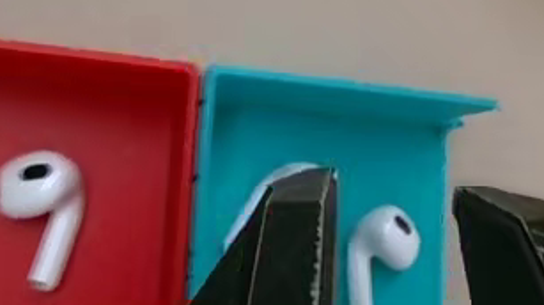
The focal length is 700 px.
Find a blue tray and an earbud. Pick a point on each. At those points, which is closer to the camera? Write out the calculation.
Blue tray: at (264, 121), depth ≈ 16.8 cm
Earbud: at (36, 183), depth ≈ 14.6 cm
Comparison: 14.6 < 16.8
Closer: earbud
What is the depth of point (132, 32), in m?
0.165
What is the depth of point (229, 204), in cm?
16.4
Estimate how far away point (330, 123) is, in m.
0.174
